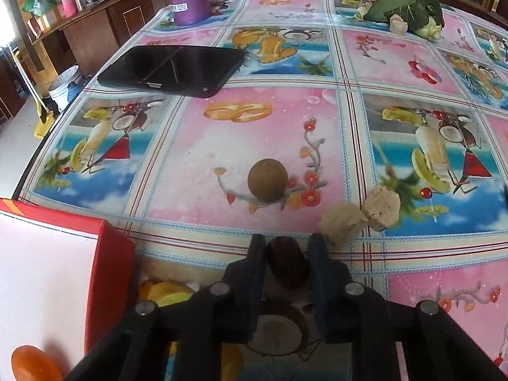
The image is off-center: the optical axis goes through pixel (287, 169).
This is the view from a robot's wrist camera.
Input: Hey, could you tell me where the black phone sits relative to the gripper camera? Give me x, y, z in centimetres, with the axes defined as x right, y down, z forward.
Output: [-9.7, -10.4, 20.9]
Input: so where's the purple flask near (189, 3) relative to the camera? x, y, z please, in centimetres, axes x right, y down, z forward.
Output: [-14.4, -26.1, 28.5]
